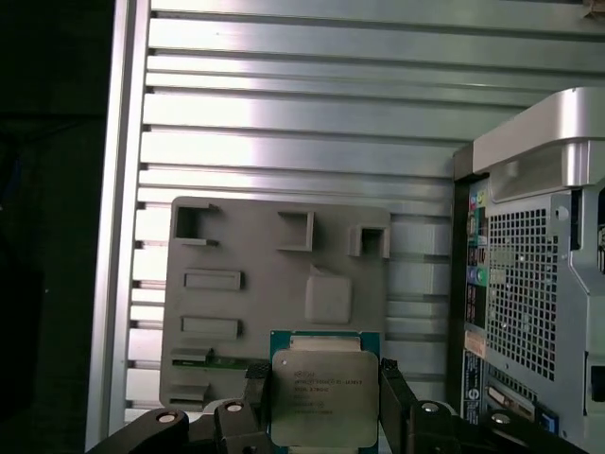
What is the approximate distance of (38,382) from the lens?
46.06 inches

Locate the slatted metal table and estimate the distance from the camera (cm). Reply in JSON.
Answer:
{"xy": [284, 113], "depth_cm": 38.4}

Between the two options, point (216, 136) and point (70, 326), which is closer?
point (216, 136)

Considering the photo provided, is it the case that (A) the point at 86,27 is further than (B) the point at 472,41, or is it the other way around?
(A) the point at 86,27

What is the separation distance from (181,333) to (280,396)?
236mm

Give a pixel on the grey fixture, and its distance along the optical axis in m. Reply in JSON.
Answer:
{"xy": [274, 284], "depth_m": 0.371}

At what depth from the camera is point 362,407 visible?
0.485ft

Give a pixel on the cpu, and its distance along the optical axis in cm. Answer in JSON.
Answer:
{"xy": [324, 378], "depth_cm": 14.9}

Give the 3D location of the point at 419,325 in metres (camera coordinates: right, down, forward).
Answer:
(0.119, 0.096, 0.376)

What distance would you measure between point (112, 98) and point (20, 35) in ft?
3.987

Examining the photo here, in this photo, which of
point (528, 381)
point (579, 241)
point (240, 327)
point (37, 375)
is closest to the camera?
point (579, 241)

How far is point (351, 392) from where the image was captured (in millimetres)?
148

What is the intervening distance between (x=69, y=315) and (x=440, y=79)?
1259 mm

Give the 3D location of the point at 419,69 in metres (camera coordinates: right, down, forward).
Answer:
(0.123, -0.167, 0.385)

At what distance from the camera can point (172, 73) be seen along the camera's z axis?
0.385 metres

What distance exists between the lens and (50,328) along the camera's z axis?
1177 mm

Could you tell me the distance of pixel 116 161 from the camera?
1.249 feet

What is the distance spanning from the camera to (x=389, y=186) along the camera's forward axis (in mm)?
382

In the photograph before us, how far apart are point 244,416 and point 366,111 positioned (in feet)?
1.114

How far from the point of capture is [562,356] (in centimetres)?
22.5
